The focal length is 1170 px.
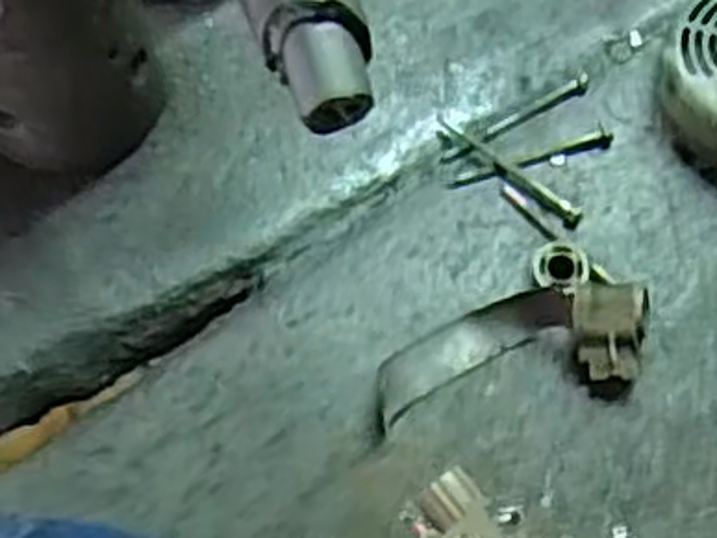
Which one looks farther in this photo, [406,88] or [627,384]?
[406,88]

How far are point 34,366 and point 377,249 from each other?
6.31 inches

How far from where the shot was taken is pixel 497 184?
21.69 inches

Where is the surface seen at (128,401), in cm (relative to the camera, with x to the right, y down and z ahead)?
(-10.1, 5.9, 53.1)

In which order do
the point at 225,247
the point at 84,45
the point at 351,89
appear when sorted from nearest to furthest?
the point at 351,89 < the point at 84,45 < the point at 225,247

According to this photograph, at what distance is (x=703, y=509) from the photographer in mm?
486

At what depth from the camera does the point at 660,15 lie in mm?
590

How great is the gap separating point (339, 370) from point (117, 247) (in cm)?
12.1

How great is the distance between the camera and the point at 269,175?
0.558m

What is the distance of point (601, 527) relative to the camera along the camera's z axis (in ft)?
1.600

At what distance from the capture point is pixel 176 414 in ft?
1.716

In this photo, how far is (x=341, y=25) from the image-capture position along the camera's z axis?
0.307 metres

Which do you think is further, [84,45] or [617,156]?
[617,156]

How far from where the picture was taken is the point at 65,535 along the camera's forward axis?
1.516 ft

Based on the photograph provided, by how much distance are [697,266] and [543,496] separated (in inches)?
5.15

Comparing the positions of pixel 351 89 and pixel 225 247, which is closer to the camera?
pixel 351 89

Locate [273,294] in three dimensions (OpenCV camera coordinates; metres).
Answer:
(-0.039, 0.012, 0.544)

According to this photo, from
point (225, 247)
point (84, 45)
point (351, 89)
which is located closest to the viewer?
point (351, 89)

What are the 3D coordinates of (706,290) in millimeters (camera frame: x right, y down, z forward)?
(160, 10, 526)

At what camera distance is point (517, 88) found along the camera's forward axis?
1.891 feet

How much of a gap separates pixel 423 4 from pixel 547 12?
64 mm

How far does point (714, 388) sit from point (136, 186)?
285 mm

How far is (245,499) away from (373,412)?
0.217ft
